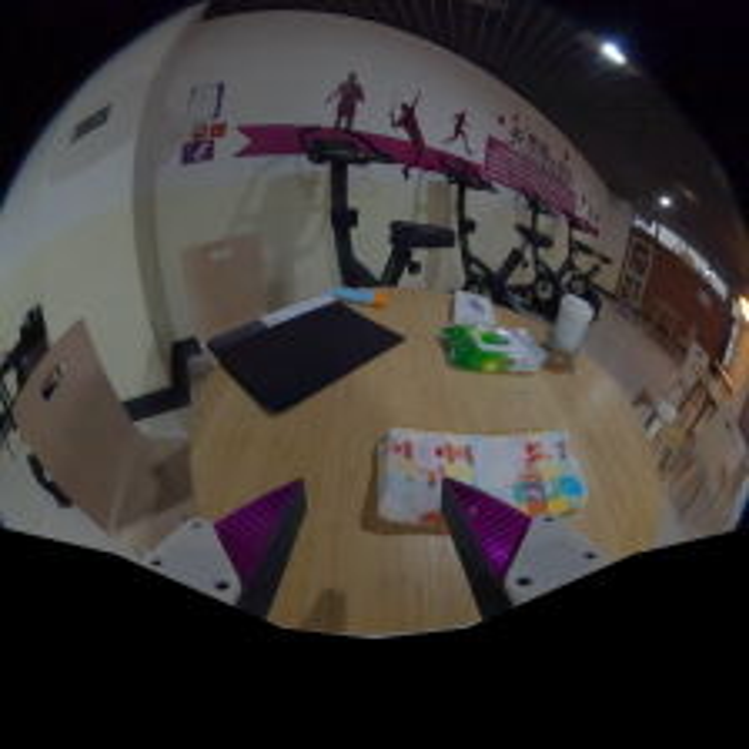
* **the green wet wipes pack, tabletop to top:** 4 cm
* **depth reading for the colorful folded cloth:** 33 cm
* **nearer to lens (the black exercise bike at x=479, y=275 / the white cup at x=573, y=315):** the white cup
